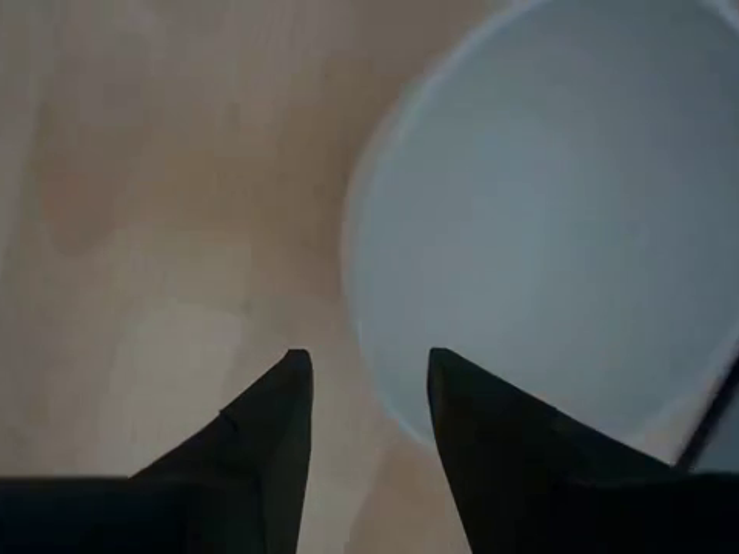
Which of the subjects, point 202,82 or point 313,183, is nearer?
point 202,82

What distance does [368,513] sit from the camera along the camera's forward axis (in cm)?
24.8

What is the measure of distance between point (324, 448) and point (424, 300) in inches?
3.20

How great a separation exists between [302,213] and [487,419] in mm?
128

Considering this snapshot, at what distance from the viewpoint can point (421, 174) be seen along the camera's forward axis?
201 millimetres

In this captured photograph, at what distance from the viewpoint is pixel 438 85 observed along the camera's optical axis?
191mm

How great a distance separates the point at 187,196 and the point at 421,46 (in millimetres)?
102

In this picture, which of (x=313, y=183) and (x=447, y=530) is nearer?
(x=313, y=183)

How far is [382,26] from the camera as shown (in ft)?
0.591

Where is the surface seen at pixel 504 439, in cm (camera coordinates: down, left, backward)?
(2.3, -1.9, -7.2)

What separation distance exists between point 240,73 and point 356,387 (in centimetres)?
13.6

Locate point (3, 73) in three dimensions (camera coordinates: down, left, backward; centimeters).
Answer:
(-6.1, 10.8, -13.8)

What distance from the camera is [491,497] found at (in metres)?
0.077

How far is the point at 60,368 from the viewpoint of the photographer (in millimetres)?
169

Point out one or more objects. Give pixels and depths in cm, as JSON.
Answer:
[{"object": "white bowl", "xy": [556, 217], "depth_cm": 23.4}]

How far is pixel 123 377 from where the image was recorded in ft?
0.587

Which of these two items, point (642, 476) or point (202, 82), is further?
point (202, 82)

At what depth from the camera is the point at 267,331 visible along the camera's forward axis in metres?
0.197
